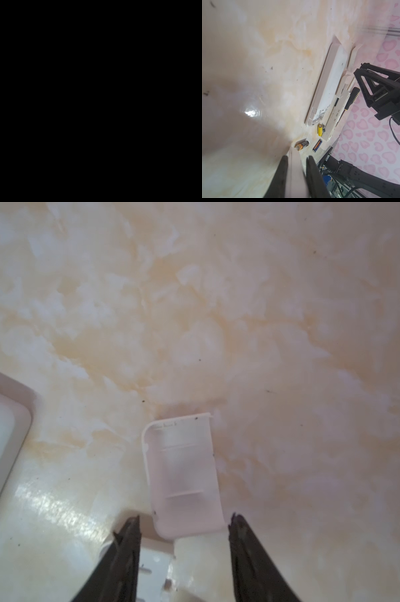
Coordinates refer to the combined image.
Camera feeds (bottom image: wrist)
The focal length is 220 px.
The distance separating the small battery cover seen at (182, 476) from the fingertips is 30 millimetres.
